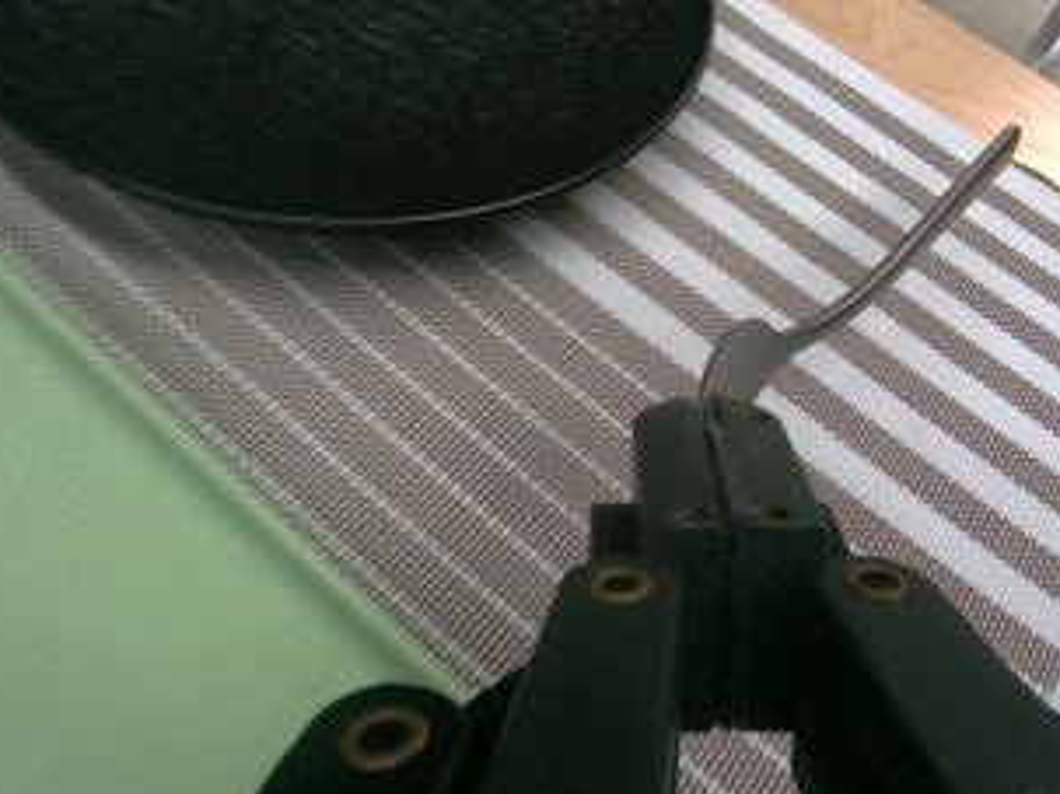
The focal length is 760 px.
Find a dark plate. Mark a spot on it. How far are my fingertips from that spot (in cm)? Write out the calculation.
Where the fingertips would meet: pixel (691, 477), depth ≈ 11.2 cm
Dark plate: pixel (285, 113), depth ≈ 19.5 cm
Forward = object depth - fingertip depth = 19.5 - 11.2 = 8.3 cm
Right of the fingertips ≈ -9.8 cm
Down from the fingertips ≈ -8.8 cm
Straight-line distance = √(forward² + right² + down²) = √(8.3² + (-9.8)² + (-8.8)²) = 15.6 cm
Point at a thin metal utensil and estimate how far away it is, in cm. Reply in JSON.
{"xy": [753, 351], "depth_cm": 18.3}
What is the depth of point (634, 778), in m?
0.051
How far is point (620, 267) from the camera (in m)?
0.204
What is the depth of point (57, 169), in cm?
18.6
